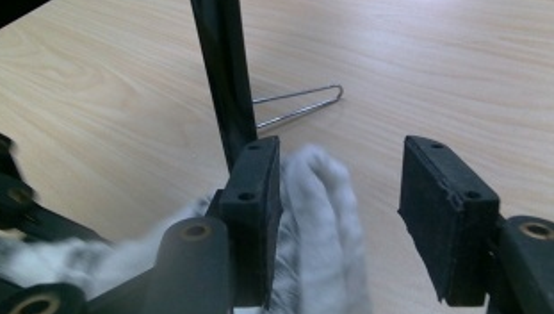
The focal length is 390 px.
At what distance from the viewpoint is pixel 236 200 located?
0.244 ft

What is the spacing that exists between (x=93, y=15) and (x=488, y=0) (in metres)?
0.407

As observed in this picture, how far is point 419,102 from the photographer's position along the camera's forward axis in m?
0.243

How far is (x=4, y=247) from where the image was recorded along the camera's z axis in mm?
137

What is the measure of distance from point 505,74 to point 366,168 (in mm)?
118

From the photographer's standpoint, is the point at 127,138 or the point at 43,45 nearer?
the point at 127,138

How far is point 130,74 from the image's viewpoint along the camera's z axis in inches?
13.56

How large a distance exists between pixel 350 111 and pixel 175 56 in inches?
6.95

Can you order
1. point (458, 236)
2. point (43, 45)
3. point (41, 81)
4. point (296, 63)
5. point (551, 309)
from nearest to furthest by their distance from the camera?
point (551, 309) → point (458, 236) → point (296, 63) → point (41, 81) → point (43, 45)

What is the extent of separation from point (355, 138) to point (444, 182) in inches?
6.43

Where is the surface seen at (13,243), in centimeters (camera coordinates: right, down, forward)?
(-8.9, 2.9, 13.9)

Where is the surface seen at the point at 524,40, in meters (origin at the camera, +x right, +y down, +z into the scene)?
(0.175, -0.083, 0.257)

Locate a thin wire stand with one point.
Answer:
(303,111)

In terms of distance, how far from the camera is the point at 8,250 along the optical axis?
0.136 meters

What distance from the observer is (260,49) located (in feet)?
1.059

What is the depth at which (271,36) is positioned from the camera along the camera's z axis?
333 mm

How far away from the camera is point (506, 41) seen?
0.260 metres

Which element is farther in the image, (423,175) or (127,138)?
(127,138)
